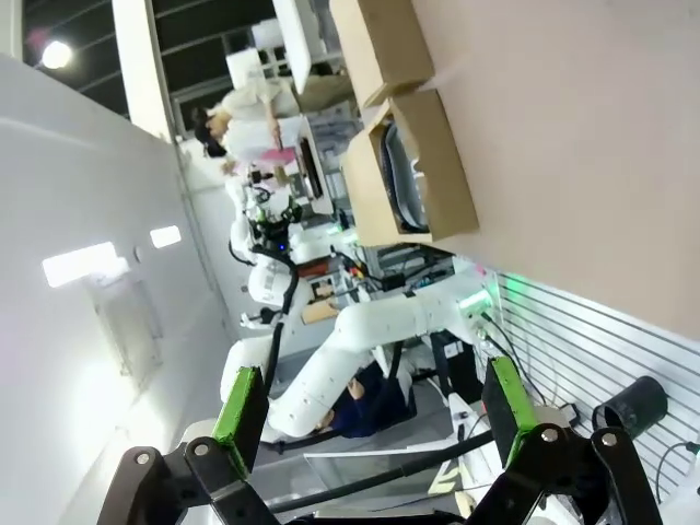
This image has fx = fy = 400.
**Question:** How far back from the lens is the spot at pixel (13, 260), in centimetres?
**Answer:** 162.0 centimetres.

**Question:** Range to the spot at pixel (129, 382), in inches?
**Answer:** 102.4 inches.

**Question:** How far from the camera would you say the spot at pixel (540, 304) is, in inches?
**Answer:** 29.5 inches.

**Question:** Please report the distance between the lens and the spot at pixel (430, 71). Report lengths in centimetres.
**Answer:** 57.5 centimetres.

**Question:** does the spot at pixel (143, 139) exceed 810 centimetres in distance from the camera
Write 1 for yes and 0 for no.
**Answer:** 0

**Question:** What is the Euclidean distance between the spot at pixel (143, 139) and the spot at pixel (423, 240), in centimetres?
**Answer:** 489.0 centimetres.

